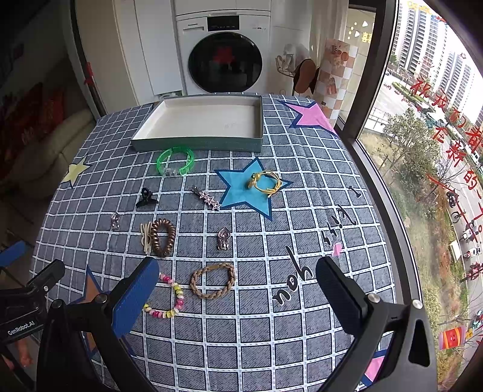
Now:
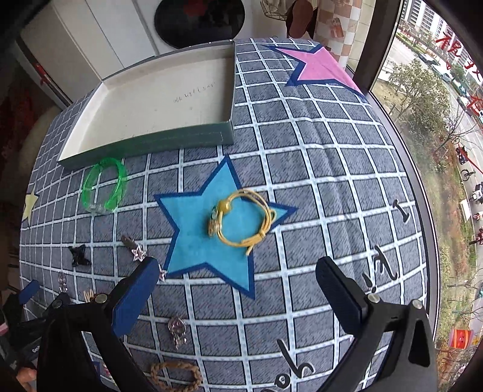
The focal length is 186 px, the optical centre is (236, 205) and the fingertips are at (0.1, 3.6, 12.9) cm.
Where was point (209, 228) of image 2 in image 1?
[248, 185]
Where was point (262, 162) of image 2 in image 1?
[275, 161]
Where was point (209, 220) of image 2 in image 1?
[249, 180]
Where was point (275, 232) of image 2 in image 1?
[281, 191]
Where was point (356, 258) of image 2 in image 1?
[326, 208]
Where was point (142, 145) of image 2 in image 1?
[204, 143]
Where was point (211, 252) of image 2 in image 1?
[247, 197]
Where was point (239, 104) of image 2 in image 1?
[263, 134]
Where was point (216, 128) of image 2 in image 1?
[254, 141]
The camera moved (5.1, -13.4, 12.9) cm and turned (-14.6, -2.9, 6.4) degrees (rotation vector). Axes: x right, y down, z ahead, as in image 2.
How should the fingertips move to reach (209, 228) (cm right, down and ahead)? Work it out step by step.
In image 1: (248, 185)
Lens distortion: small
With the camera's turn undone = (248, 185) rotated by (14.6, 2.9, -6.4) degrees = (253, 133)
Disparity in y = 133 - 228 = -95 px
Pixels from centre = 133 - 205 = -72 px
Depth = (focal length * move down - pixels from centre * move ahead) / disparity = (186 * (-13.4) - (-72) * 12.9) / (-95) = (-2492.4 - (-928.8)) / (-95) = -1563.6 / (-95) = 16.5 cm
Right of the camera = (x - centre x) * depth / focal length = (209 - 236) * 16.5 / 186 = -2.4 cm
Down from the camera = (y - centre y) * depth / focal length = (228 - 205) * 16.5 / 186 = 2.0 cm
From the fingertips = (right, down, depth) - fingertips = (-2.4, 2.0, 16.5) - (0.1, 3.6, 12.9) = (-2.5, -1.6, 3.6) cm
Would the fingertips close on that exact spot? no
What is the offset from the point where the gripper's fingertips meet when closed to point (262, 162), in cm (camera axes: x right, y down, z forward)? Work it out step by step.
In image 1: (275, 161)
Lens distortion: small
With the camera's turn undone = (275, 161) rotated by (14.6, 2.9, -6.4) degrees = (281, 100)
Disparity in y = 100 - 162 = -62 px
Pixels from centre = 100 - 205 = -105 px
Depth = (focal length * move down - pixels from centre * move ahead) / disparity = (186 * (-13.4) - (-105) * 12.9) / (-62) = (-2492.4 - (-1354.5)) / (-62) = -1137.9 / (-62) = 18.4 cm
Right of the camera = (x - centre x) * depth / focal length = (262 - 236) * 18.4 / 186 = 2.6 cm
Down from the camera = (y - centre y) * depth / focal length = (162 - 205) * 18.4 / 186 = -4.3 cm
From the fingertips = (right, down, depth) - fingertips = (2.6, -4.3, 18.4) - (0.1, 3.6, 12.9) = (2.5, -7.9, 5.5) cm
Would the fingertips close on that exact spot? no
